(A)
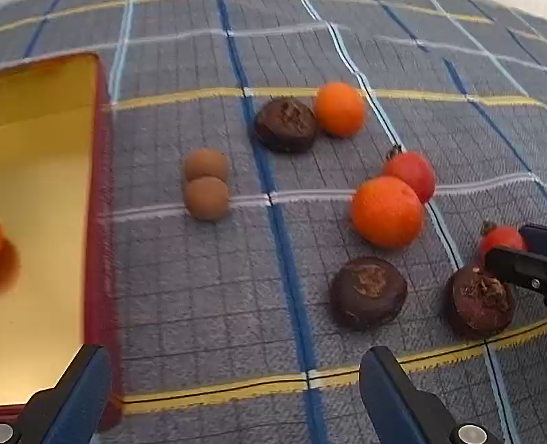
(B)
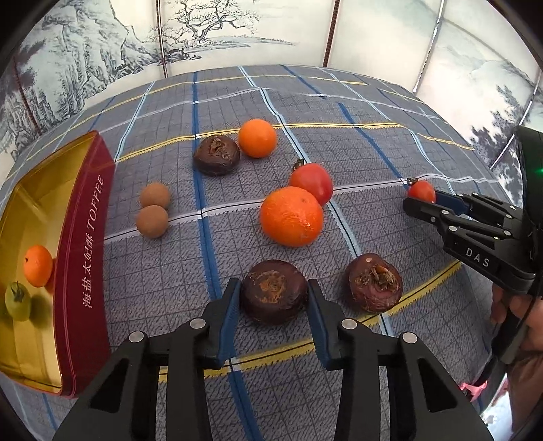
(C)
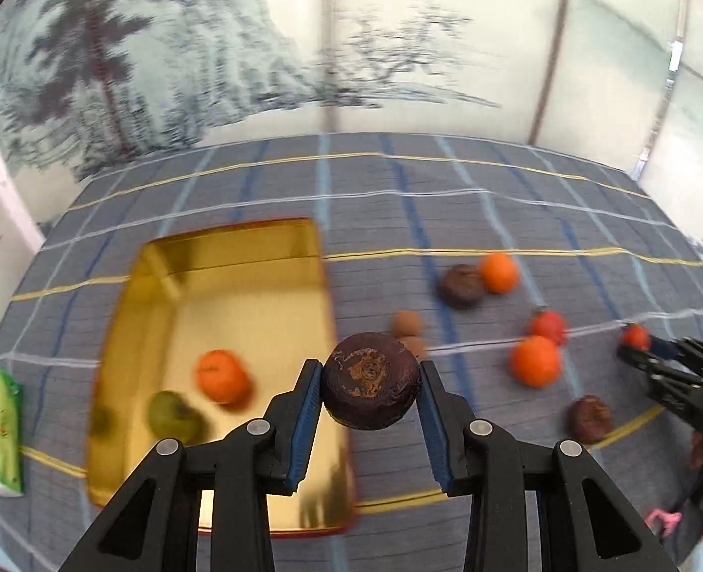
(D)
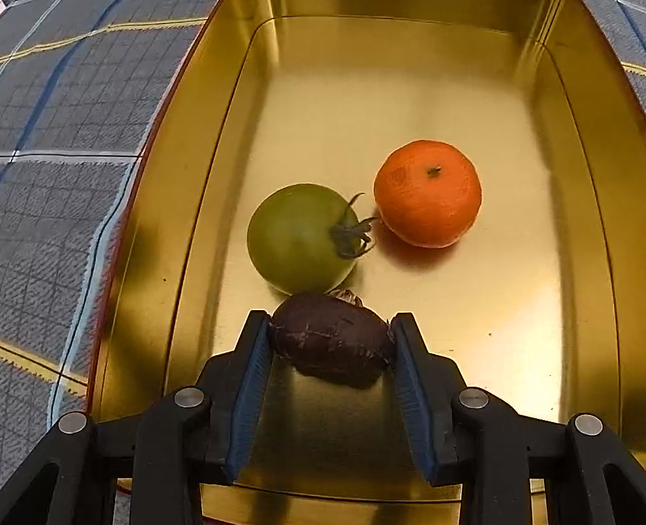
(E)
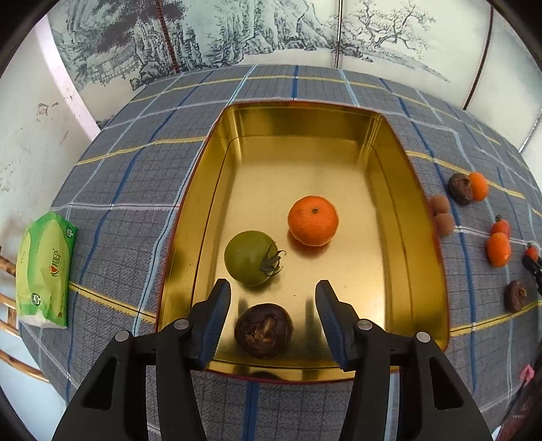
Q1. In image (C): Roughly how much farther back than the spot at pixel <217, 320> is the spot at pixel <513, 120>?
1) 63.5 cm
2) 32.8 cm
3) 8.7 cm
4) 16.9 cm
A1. 2

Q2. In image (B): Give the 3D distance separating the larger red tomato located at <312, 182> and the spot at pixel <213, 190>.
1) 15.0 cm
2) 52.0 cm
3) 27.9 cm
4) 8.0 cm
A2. 4

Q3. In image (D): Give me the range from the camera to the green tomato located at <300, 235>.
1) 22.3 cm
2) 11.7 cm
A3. 2

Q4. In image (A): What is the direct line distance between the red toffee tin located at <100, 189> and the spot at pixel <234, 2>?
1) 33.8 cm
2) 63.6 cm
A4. 1

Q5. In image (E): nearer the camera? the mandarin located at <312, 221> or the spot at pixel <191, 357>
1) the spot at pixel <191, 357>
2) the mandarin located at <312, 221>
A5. 1

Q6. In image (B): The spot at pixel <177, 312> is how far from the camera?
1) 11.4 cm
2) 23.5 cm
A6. 1

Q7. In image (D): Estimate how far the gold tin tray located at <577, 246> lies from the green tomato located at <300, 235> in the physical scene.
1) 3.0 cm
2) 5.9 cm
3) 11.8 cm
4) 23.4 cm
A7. 3

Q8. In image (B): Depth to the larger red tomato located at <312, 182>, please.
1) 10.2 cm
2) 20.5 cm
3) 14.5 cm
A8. 3

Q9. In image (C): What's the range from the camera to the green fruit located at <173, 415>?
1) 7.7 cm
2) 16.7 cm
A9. 2

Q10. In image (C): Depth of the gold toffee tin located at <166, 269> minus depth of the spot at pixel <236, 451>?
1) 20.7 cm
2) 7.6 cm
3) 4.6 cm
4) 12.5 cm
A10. 1

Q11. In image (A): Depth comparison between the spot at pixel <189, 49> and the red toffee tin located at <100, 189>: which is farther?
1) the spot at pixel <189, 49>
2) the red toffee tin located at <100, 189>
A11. 1

